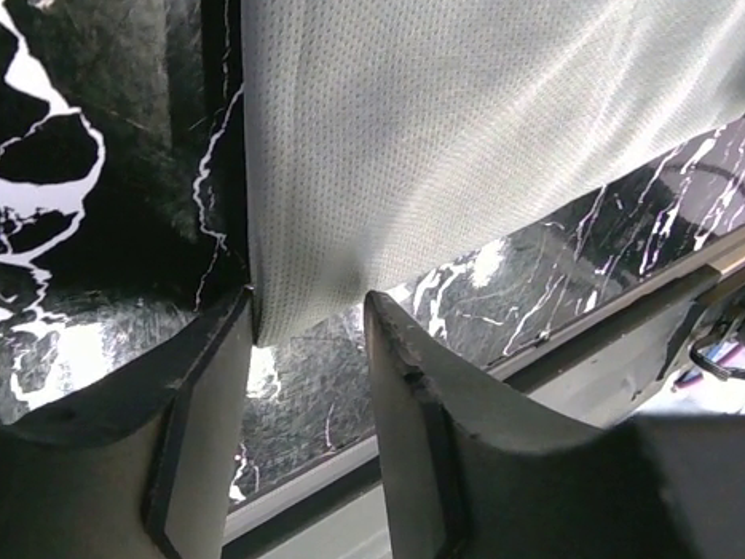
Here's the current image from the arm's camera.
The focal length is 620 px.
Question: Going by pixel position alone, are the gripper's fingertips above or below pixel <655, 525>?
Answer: above

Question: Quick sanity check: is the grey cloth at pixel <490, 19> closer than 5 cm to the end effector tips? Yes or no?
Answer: no

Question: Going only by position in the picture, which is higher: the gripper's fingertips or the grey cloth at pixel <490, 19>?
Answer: the grey cloth at pixel <490, 19>

